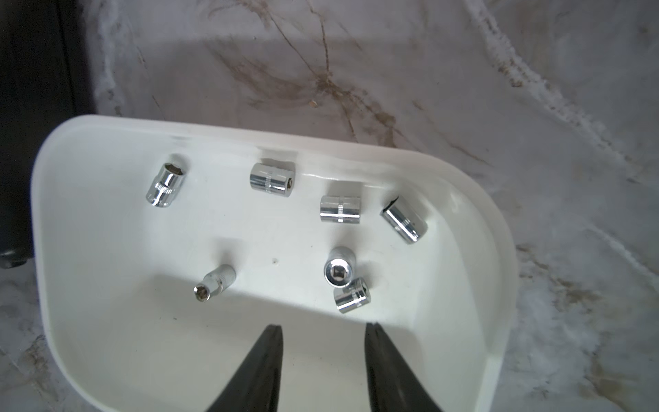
Operator: Of the two upright gridlines in a rule-of-thirds overlay, which one, right or left, is closer to the short socket at (165,185)?
Robot: Left
Operator: Moving rightward in the image from the short socket at (165,185), is the gripper heading toward or away from the chrome socket at (399,213)?
Robot: Toward
Operator: To back off from the chrome socket at (399,213), should the gripper head right or left in the camera's view?
Robot: Left
